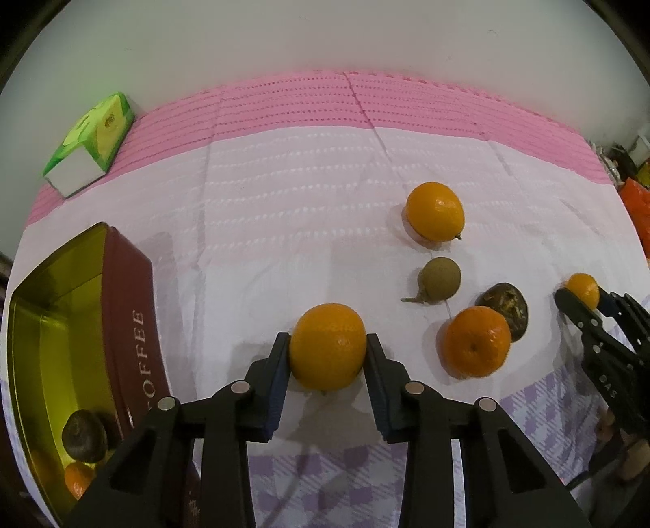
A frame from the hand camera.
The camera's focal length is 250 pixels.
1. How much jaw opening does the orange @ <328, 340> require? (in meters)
0.033
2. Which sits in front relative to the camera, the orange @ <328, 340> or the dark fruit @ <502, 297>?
orange
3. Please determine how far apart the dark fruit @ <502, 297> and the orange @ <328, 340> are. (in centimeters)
11.0
